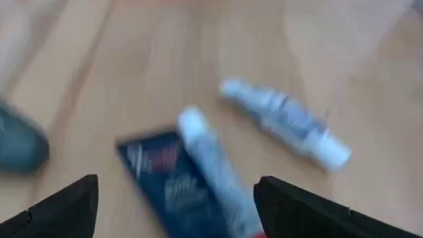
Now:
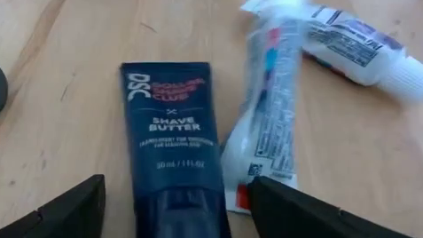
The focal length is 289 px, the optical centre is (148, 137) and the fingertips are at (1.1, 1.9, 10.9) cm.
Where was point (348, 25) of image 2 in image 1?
[290, 113]
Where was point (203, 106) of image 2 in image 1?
[191, 165]
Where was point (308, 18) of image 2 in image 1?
[266, 104]
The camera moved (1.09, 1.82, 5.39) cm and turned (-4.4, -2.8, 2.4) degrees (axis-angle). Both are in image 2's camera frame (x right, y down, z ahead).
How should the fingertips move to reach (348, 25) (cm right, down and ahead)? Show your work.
In image 1: (290, 113)
Lens distortion: small
Corrected for the turn = (290, 113) rotated by (4.4, 2.8, -2.4) degrees = (308, 83)
Shift in y = 83 - 25 = 58 px
Pixels from centre = 83 - 137 = -54 px
Depth = (focal length × move down - pixels from centre × move ahead) / shift = (289 × 1.82 - (-54) × 5.39) / 58 = (525.98 - (-291.06)) / 58 = 817.04 / 58 = 14.1 cm
Right of the camera = (x - centre x) × depth / focal length = (348 - 148) × 14.1 / 289 = 9.8 cm
Down from the camera = (y - centre y) × depth / focal length = (25 - 137) × 14.1 / 289 = -5.5 cm
Offset = (right, down, depth) - fingertips = (9.8, -5.5, 14.1) - (1.1, 1.9, 10.9) = (8.7, -7.4, 3.2) cm
If I closed now, would that point be between the fingertips? no
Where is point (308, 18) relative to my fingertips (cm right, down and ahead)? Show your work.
In image 1: (266, 104)
Lens distortion: small
Corrected for the turn = (266, 104) rotated by (4.4, 2.8, -2.4) degrees = (282, 75)
Shift in y = 75 - 18 = 57 px
Pixels from centre = 75 - 137 = -62 px
Depth = (focal length × move down - pixels from centre × move ahead) / shift = (289 × 1.82 - (-62) × 5.39) / 57 = (525.98 - (-334.18)) / 57 = 860.16 / 57 = 15.1 cm
Right of the camera ≈ 8.5 cm
Down from the camera ≈ -6.3 cm
Offset = (right, down, depth) - fingertips = (8.5, -6.3, 15.1) - (1.1, 1.9, 10.9) = (7.4, -8.2, 4.2) cm
If I closed now, would that point be between the fingertips? no
